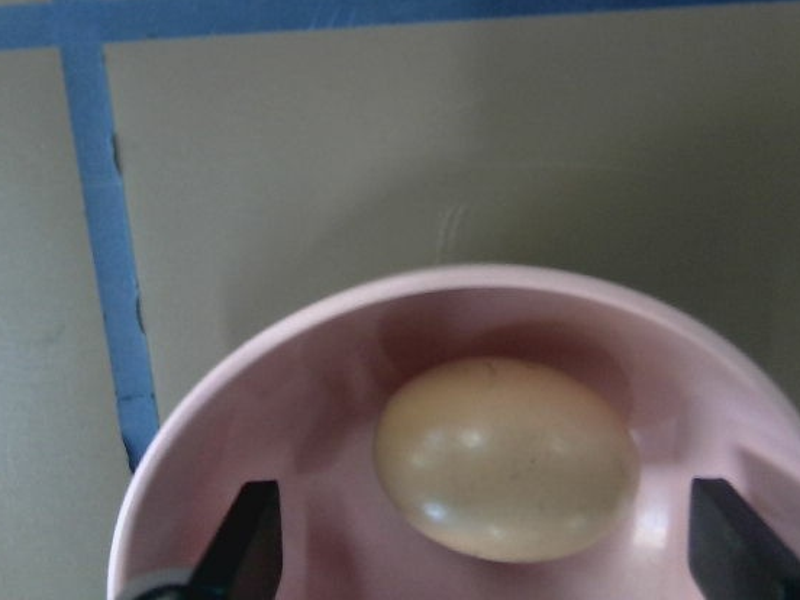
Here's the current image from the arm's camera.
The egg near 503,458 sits 14 centimeters from the camera.
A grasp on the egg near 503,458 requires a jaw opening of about 6 centimeters.
